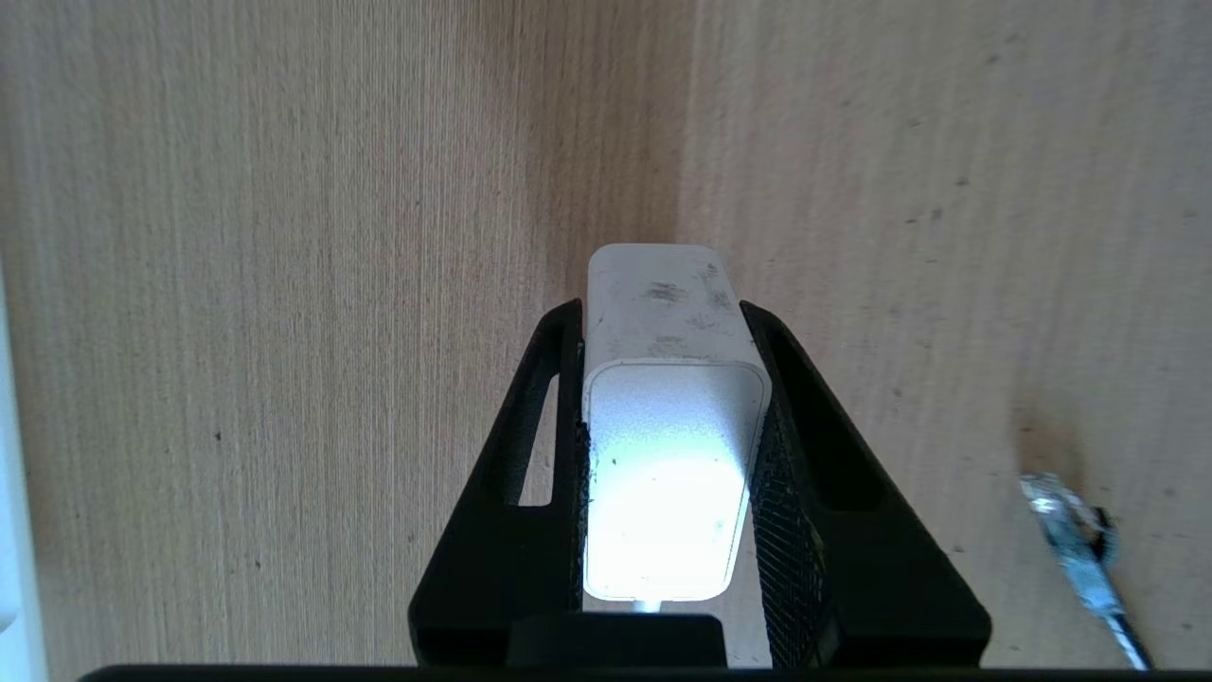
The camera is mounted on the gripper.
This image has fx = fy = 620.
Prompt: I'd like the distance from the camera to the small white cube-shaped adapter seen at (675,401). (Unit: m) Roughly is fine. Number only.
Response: 0.10

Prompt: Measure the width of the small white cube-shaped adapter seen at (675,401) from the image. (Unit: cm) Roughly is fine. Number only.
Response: 3

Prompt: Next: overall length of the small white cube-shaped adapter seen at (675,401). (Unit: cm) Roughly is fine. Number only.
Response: 7

